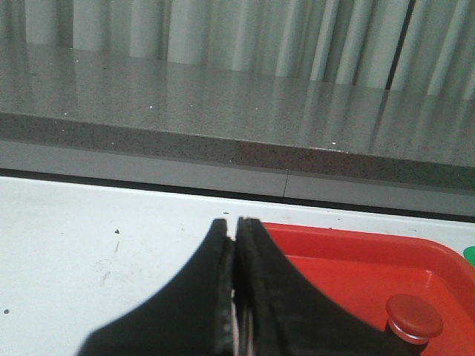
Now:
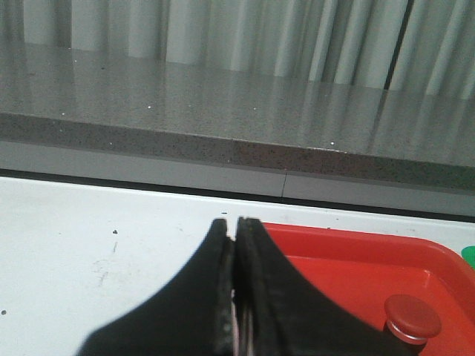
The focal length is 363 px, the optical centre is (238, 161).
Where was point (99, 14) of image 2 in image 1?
[101, 14]
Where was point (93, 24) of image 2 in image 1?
[95, 24]
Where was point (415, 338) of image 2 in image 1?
[416, 338]
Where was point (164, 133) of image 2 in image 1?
[166, 133]
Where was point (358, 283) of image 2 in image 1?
[360, 283]
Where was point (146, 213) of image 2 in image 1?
[148, 212]
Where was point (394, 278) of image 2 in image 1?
[396, 278]
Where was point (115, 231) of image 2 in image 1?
[117, 231]
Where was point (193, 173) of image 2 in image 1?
[194, 173]
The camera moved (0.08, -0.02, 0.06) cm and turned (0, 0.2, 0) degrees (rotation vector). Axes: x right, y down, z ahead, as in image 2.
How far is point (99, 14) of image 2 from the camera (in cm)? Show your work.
In image 1: (101, 14)
Lens distortion: small
Without the rotation = (101, 14) rotated by (0, -0.2, 0) degrees = (100, 14)
Shift in x = 100 - 99 = 1 px, too small to triangulate
Estimated depth: about 106.7 cm
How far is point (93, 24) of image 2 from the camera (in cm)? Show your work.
In image 1: (95, 24)
Lens distortion: small
Without the rotation = (95, 24) rotated by (0, -0.2, 0) degrees = (94, 24)
Shift in x = 94 - 93 = 1 px, too small to triangulate
Estimated depth: about 106.4 cm
